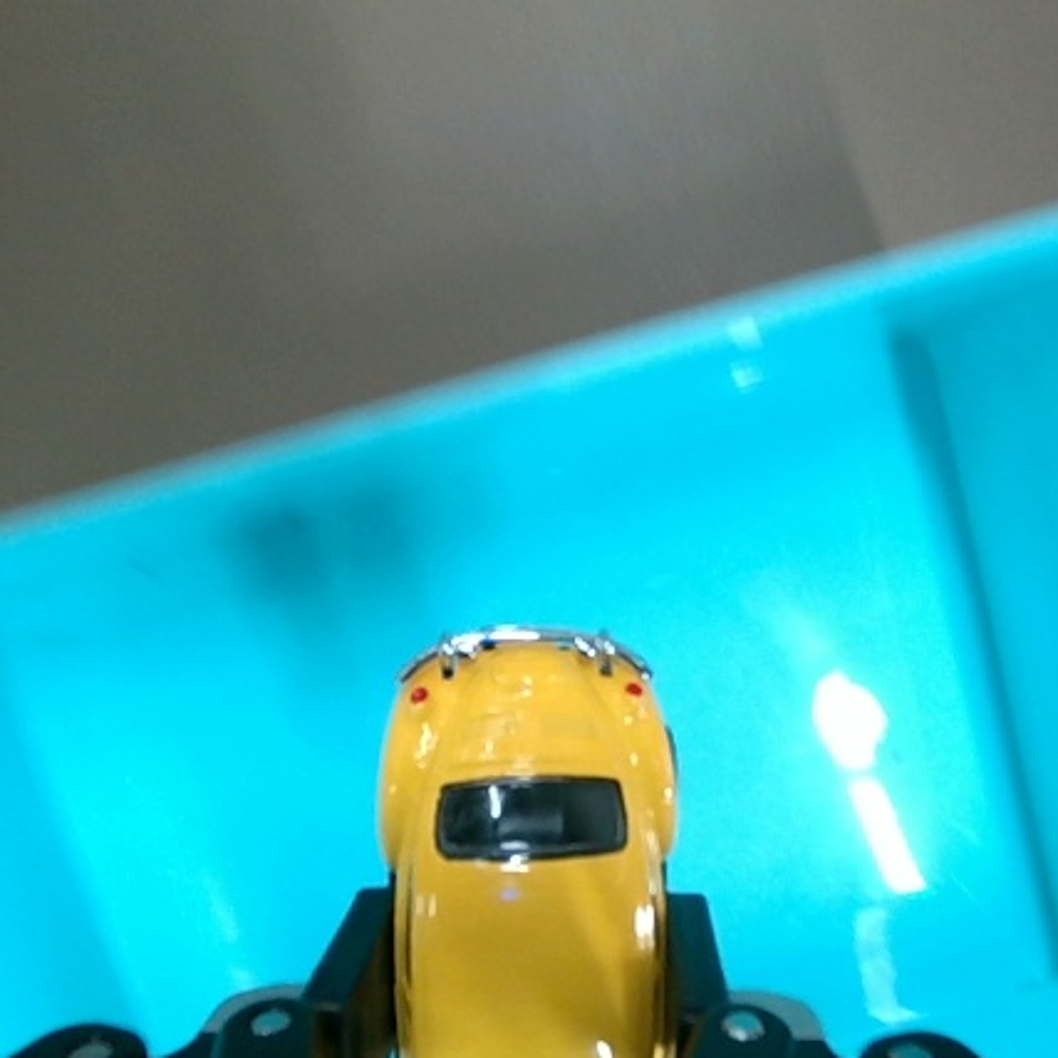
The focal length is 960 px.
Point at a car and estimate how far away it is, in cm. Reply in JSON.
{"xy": [531, 756], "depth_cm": 13.8}
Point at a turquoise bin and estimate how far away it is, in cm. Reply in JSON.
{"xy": [883, 501], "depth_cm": 29.0}
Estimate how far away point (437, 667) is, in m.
0.151
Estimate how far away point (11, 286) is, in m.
0.271
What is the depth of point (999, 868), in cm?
30.9
